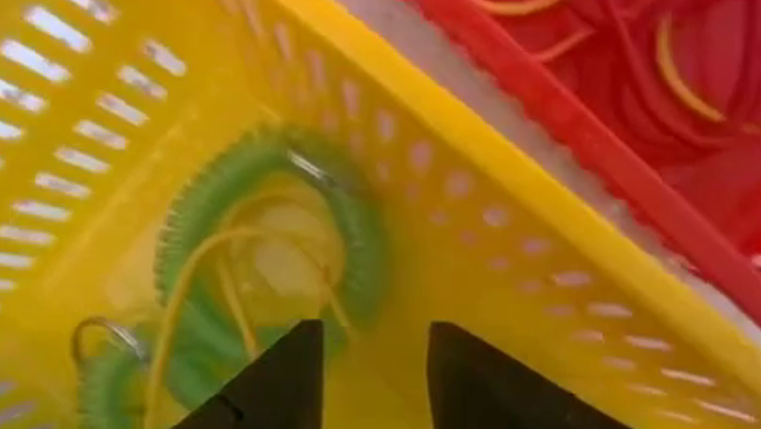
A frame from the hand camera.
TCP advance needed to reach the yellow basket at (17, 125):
2 cm
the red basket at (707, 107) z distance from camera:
12 cm
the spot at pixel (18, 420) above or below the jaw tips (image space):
below
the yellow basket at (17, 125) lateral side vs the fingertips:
left
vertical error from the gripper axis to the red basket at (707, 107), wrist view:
up 4 cm
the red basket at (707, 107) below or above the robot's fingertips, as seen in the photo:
above
